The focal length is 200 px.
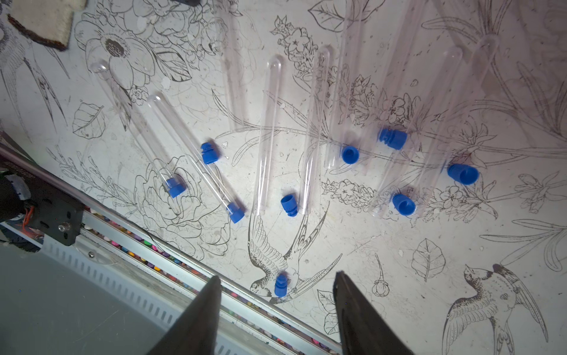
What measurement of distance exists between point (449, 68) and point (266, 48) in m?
0.16

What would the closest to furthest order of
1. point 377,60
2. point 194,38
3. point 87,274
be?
point 377,60 < point 194,38 < point 87,274

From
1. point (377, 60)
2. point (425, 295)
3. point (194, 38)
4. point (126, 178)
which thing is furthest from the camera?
point (126, 178)

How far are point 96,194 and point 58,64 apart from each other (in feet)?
0.49

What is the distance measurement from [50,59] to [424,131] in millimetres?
418

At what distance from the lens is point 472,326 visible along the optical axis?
22.8 centimetres

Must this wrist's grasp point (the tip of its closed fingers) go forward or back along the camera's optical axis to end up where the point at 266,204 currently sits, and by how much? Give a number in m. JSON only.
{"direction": "forward", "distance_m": 0.138}

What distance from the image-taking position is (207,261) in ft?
0.88

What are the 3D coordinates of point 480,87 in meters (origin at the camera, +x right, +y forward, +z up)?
(0.174, 0.171, 0.069)

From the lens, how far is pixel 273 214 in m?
0.23

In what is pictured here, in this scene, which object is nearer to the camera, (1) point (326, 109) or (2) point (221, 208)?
(1) point (326, 109)

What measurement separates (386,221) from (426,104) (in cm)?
11.3

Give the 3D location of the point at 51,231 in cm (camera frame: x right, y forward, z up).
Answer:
(-32.6, 28.5, -7.7)

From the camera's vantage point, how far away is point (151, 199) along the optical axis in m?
0.26

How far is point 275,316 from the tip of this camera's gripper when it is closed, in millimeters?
226

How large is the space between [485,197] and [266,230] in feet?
0.74

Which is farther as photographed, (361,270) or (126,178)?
(126,178)

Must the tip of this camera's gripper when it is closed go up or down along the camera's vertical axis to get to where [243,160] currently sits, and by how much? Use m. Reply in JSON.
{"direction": "up", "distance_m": 0.064}

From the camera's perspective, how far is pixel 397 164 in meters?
0.20

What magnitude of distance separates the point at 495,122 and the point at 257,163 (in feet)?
0.73

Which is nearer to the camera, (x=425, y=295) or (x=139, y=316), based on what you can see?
(x=425, y=295)

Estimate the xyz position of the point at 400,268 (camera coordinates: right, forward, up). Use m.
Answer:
(0.137, 0.225, -0.100)

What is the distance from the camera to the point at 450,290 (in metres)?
0.22

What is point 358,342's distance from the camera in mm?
72

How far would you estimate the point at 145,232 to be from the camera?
0.27 metres

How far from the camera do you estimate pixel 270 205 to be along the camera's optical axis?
232mm

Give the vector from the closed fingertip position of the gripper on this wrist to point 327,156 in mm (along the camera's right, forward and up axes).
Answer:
(49, 109, 67)
